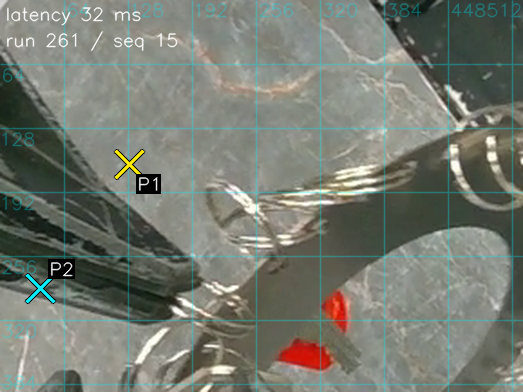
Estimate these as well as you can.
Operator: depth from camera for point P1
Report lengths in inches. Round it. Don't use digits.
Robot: Twenty-five inches
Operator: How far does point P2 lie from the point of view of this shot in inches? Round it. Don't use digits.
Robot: Five inches
